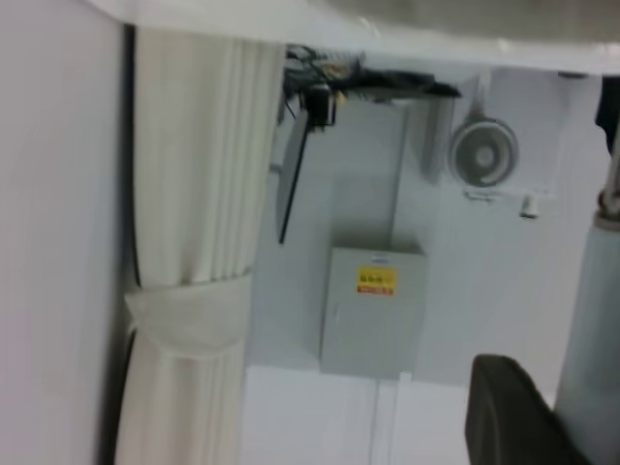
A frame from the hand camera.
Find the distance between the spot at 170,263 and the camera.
Maybe 29.5 inches.

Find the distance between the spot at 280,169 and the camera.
Maybe 74.4 inches.

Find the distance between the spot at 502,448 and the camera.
Maybe 3.4 inches.

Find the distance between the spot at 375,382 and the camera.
Maybe 129.5 inches.

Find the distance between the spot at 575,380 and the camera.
Maybe 4.7 inches.

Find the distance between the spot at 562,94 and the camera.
Maybe 109.7 inches.

